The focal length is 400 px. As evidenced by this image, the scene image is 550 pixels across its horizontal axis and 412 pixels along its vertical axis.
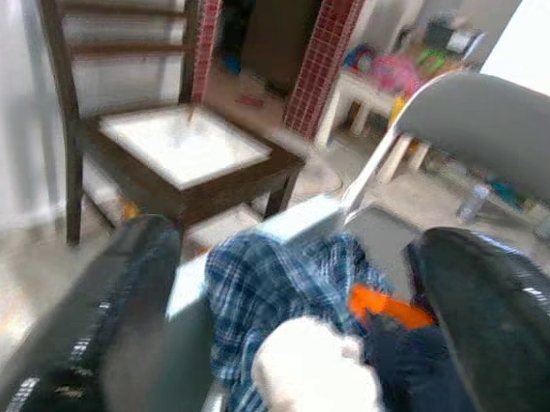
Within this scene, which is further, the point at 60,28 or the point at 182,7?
the point at 182,7

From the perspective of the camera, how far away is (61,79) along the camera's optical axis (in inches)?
31.44

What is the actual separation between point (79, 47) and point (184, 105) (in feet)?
0.89

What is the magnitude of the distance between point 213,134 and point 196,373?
2.360 feet

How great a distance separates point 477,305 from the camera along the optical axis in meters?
0.08

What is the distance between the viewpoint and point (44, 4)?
725mm

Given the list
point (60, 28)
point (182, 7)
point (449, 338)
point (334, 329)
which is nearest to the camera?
point (449, 338)

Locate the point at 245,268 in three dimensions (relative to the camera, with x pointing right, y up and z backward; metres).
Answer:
(-0.020, -0.043, -0.267)

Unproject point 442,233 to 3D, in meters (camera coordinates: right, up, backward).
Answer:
(0.040, -0.007, -0.095)

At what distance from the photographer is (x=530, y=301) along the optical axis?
0.215 ft

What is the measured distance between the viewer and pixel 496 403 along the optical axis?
0.07 m

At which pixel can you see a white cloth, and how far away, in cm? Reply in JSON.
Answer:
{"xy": [315, 370], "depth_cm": 18.8}

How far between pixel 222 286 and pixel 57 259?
982 millimetres

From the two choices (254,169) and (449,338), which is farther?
(254,169)

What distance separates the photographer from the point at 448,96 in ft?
2.53

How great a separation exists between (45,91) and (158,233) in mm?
963

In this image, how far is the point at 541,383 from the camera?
62 millimetres

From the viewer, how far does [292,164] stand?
0.90 meters
